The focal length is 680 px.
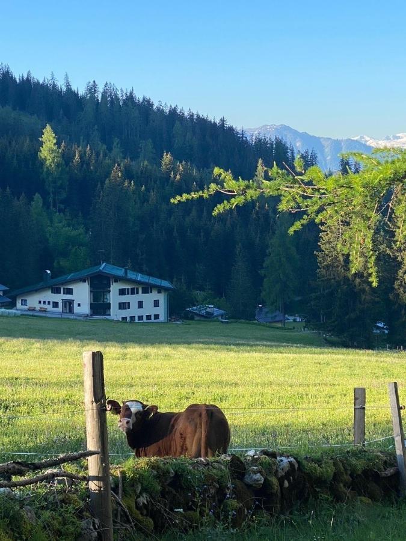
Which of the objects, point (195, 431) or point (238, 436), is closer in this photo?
point (195, 431)

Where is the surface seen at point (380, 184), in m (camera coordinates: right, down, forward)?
(1.92, -0.93, 7.34)

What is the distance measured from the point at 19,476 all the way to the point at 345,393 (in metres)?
18.4

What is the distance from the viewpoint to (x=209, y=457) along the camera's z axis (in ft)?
32.2

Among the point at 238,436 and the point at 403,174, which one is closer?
the point at 403,174

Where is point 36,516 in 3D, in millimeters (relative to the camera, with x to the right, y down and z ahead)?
(-1471, 2170, 5996)

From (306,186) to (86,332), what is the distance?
47.9 m

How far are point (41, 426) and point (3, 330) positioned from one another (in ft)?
116

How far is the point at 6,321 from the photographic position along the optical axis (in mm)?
60375

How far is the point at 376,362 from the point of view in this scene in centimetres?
3666

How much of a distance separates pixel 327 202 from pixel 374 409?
1394cm

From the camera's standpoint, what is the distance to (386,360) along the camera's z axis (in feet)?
126

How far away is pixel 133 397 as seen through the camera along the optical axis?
20750 millimetres

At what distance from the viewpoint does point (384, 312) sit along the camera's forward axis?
2960 inches

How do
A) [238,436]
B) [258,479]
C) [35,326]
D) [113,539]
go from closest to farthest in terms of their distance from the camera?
[113,539] < [258,479] < [238,436] < [35,326]

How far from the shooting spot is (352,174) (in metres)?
7.40

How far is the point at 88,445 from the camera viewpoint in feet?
21.6

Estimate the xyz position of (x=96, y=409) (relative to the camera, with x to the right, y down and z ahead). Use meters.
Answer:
(-1.01, 1.32, 6.45)

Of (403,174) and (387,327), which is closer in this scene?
(403,174)

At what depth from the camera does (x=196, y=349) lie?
134 ft

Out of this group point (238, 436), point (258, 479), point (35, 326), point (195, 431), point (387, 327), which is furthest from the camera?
point (387, 327)

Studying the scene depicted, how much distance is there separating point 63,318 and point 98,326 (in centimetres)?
1306

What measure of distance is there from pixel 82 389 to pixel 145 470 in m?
15.8
